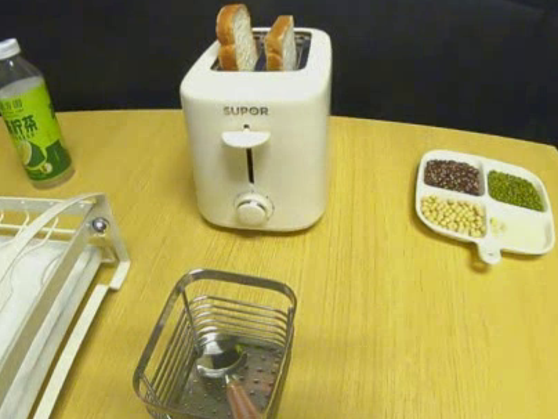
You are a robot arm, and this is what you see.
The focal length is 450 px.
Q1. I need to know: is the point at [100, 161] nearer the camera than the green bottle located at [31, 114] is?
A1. no

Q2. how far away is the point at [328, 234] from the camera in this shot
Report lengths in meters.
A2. 0.440 meters

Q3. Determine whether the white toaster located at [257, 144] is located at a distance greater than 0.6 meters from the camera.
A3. no

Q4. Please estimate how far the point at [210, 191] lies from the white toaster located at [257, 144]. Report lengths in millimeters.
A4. 89 millimeters

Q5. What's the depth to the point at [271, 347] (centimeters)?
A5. 31.0 centimeters

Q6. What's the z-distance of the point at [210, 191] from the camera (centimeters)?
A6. 41.6 centimeters

